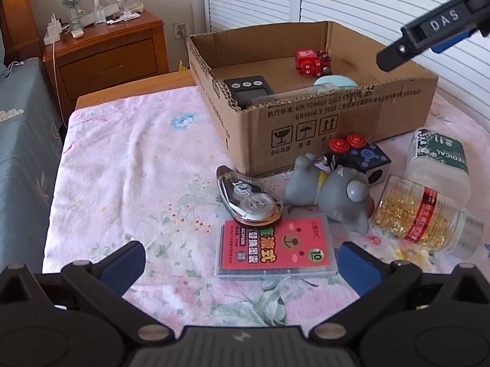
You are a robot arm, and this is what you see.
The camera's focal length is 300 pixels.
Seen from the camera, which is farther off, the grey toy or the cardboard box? The cardboard box.
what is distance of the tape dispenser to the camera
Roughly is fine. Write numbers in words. Twenty-four centimetres.
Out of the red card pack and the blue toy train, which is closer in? The red card pack.
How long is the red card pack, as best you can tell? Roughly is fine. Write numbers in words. Eight centimetres.
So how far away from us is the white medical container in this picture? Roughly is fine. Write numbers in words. Twenty-three centimetres.
